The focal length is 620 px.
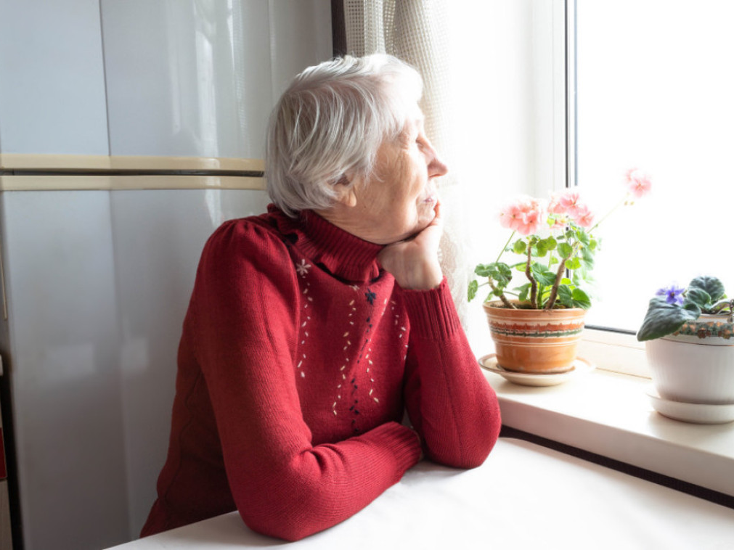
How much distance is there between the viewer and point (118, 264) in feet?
4.13

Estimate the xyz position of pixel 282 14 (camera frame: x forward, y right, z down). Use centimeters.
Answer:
(141, -19, -60)

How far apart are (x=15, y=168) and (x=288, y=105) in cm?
54

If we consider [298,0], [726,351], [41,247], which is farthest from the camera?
[298,0]

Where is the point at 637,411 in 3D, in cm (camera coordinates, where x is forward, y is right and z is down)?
(115, 51, 25)

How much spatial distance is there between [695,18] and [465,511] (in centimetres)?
112

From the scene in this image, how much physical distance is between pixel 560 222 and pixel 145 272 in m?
0.87

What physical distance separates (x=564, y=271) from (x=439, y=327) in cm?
44

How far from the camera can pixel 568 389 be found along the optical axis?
1.31 metres

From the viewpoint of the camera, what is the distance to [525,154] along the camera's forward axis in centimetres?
163

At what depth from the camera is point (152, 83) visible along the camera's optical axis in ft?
4.11

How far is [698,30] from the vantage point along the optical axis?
51.1 inches

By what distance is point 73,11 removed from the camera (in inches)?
46.6

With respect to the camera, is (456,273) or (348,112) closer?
(348,112)

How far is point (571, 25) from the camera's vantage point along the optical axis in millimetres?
1543

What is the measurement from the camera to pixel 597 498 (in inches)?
37.1

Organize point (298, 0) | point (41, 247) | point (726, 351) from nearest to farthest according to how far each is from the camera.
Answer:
point (726, 351) < point (41, 247) < point (298, 0)

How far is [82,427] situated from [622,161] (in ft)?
4.40

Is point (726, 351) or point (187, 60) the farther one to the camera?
point (187, 60)

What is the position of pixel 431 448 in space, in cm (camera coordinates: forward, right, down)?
(110, 12, 31)

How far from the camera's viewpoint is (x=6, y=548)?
3.96 feet

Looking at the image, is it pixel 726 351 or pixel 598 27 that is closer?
pixel 726 351

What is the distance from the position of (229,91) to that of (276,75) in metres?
0.13
